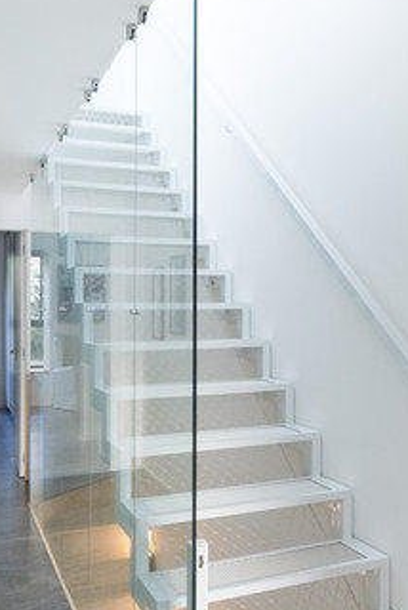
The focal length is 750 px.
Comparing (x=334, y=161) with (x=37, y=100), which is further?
(x=37, y=100)

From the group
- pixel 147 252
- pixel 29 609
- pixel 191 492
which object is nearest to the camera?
pixel 191 492

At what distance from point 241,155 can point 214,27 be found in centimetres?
97

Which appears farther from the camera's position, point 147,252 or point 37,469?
point 37,469

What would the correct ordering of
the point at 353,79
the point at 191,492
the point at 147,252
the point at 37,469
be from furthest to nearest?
the point at 37,469, the point at 353,79, the point at 147,252, the point at 191,492

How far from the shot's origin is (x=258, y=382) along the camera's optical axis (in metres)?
3.36

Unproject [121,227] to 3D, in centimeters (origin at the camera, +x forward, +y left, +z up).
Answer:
(272, 28, 26)

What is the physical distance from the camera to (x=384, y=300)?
2.56 m

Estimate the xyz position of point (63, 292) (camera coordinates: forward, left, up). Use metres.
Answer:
(3.91, 0.68, 0.05)

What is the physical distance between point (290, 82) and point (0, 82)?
1289mm

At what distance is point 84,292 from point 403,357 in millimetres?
1554

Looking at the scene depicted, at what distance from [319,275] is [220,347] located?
0.68 m

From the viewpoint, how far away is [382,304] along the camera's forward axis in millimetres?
2565

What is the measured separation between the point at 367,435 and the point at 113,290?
1063 mm

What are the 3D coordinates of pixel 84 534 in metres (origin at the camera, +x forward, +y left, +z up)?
(3.31, 0.51, -1.01)

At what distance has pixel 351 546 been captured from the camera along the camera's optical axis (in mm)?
2667

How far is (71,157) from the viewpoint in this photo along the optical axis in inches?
157

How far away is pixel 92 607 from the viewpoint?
3116 mm

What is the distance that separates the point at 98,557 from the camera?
3022mm

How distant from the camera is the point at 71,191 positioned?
3837 mm

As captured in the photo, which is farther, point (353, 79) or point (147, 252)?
point (353, 79)

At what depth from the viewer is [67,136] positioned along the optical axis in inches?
166

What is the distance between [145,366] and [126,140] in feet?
2.99
